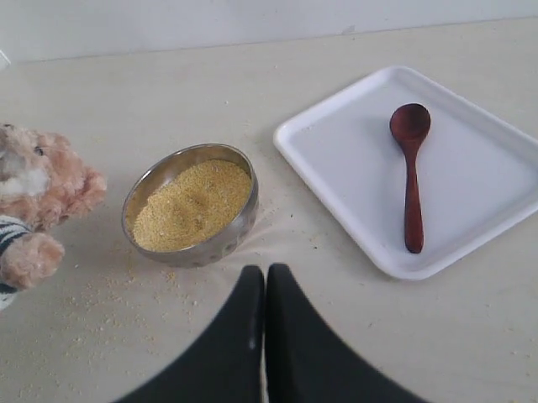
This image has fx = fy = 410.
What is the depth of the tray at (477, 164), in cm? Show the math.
Physical span ≈ 19.5 cm
Opposite edges: (333, 215), (492, 115)
Span in pixels = √((492 - 333)² + (215 - 115)²) = 188 px
Depth = focal length · physical span / span in pixels = 410 · 19.5 / 188 = 42.5 cm
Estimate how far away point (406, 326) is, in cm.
32.5
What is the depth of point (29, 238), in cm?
35.3
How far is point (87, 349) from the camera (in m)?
0.397
